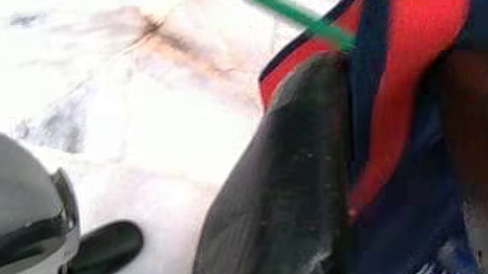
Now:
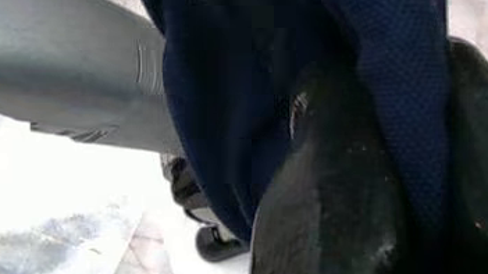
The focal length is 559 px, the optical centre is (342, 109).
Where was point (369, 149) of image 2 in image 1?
on the gripper
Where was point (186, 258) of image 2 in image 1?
out of view
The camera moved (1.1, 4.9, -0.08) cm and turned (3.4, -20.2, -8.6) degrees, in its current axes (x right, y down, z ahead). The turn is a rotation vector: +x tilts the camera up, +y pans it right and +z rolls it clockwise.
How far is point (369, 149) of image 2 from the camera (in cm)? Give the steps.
In image 1: it moves with the camera, so can't triangulate
Depth by eye ≈ 5.8 cm
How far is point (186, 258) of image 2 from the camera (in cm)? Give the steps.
In image 1: out of view, so can't triangulate
Depth by eye ≈ 85.0 cm
